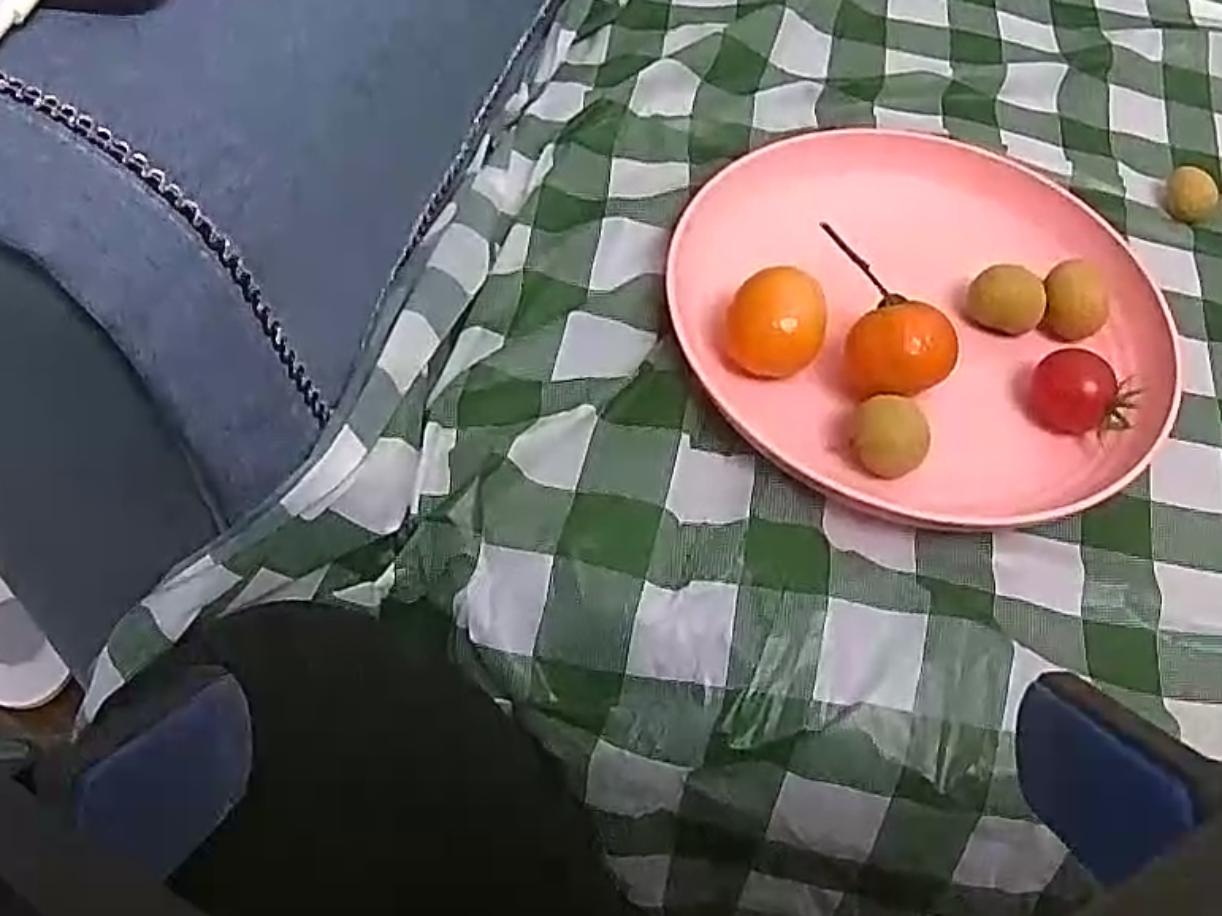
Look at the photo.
Tracing a straight line with your finger from the small yellow fruit at (1080, 298) toward the small orange fruit at (780, 312), do you move right or left? Return JSON.
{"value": "left"}

An arm moving in from the image's left side grabs the first object it reaches horizontally. Which is it, the small orange fruit at (780, 312) or the small yellow fruit at (1080, 298)? Return JSON.
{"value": "the small orange fruit"}

If someone claimed the small orange fruit at (780, 312) is larger than the pink plate at (939, 211), would they be in error? Return JSON.
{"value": "yes"}

Suppose the pink plate at (939, 211) and the small orange fruit at (780, 312) traded containers that were each made to measure. Which would end up with spare room, the small orange fruit at (780, 312) or the pink plate at (939, 211)? Return JSON.
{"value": "the small orange fruit"}

If the pink plate at (939, 211) slid sideways at a constant speed, which way, right or left, would get it out of the photo sooner? Return JSON.
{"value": "right"}

If this photo were printed as a transparency, would the pink plate at (939, 211) appear on the right or left when viewed face-up? Return JSON.
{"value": "right"}

